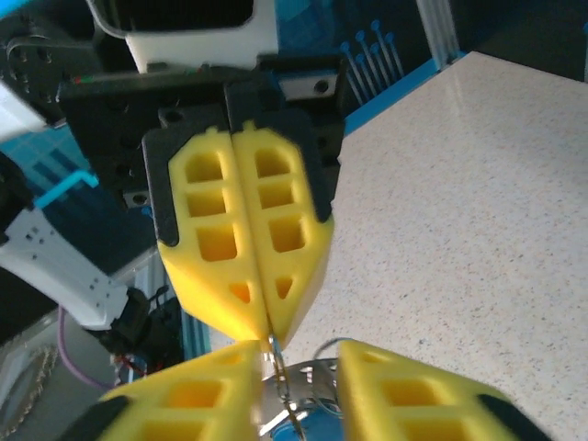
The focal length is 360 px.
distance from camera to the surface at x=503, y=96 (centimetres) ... 60
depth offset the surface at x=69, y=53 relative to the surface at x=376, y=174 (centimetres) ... -46
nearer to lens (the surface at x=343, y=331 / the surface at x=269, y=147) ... surface at x=269, y=147
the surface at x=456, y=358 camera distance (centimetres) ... 39
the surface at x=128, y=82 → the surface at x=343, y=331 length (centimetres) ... 42
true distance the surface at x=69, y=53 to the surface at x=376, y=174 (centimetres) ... 52
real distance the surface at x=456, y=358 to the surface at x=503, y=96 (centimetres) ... 45
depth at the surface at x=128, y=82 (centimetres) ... 12
